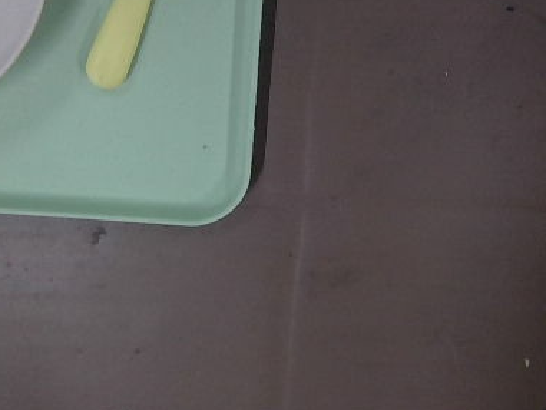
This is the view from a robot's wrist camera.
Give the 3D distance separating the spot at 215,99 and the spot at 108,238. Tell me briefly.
~10.6 cm
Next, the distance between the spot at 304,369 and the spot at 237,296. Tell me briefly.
About 6.8 cm, straight-line.
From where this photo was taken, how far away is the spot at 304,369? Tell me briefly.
The depth is 43.1 cm.
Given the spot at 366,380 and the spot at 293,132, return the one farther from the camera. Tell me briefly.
It would be the spot at 366,380.
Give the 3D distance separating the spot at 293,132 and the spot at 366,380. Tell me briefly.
Best guess: 17.3 cm.
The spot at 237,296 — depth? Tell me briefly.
Approximately 41.2 cm.
